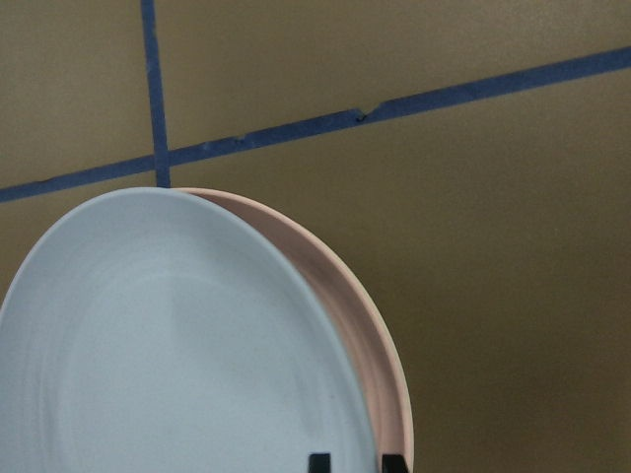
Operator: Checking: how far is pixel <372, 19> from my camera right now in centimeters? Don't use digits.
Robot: Twenty-five centimetres
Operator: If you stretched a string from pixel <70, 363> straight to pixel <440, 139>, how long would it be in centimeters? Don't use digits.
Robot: Twenty-two centimetres
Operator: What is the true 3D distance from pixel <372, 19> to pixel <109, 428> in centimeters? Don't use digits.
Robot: Twenty-five centimetres
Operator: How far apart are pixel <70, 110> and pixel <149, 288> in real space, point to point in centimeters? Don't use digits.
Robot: Seventeen centimetres
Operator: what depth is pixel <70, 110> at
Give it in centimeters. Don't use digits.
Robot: Thirty-one centimetres
